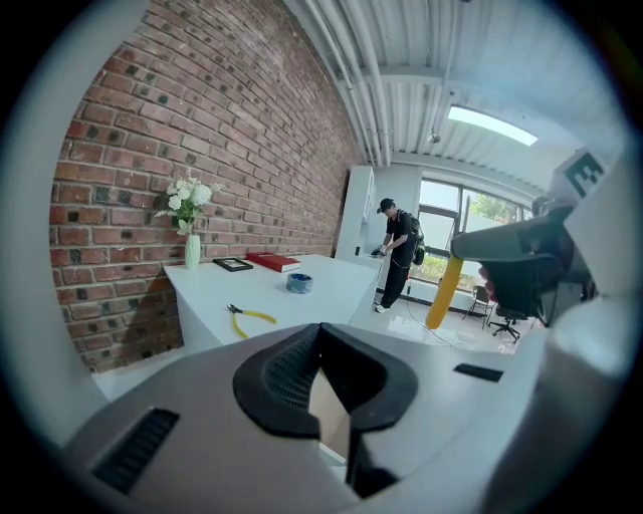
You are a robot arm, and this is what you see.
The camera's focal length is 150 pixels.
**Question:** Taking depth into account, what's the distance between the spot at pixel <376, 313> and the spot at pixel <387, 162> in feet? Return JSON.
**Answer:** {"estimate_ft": 8.4}

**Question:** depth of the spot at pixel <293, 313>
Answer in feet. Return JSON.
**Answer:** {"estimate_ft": 1.2}

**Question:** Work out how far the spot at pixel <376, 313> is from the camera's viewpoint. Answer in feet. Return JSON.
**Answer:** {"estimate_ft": 6.3}

